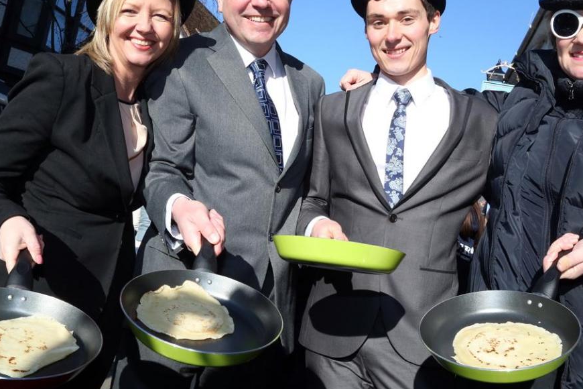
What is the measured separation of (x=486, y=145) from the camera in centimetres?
260

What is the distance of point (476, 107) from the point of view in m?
2.65

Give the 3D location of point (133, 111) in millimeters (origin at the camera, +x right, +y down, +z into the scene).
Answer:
(-643, -338, 2672)

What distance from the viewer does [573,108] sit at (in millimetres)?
2385

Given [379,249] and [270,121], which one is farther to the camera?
[270,121]

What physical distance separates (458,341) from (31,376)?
132cm

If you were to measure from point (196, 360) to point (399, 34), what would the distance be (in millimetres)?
1580

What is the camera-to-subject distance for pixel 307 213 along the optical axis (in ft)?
8.77

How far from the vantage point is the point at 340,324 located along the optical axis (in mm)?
2552

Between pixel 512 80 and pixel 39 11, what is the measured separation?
1474 cm

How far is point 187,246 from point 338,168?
0.73 metres

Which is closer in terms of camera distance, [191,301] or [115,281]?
[191,301]

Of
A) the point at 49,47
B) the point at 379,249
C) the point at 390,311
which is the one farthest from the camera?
the point at 49,47

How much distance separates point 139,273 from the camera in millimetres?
2610

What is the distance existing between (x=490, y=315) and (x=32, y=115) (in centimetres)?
173

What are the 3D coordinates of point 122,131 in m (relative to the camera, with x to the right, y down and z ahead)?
(-0.63, -0.24, 2.46)

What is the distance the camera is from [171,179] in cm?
250

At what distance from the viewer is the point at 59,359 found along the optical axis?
189 centimetres

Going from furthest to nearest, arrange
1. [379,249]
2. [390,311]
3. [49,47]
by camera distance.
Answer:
[49,47], [390,311], [379,249]

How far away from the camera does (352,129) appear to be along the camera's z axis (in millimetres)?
2660

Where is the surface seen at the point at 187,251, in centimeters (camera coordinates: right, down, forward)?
(-40, 22, 255)

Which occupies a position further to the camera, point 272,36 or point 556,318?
point 272,36

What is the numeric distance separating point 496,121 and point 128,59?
1.50 m
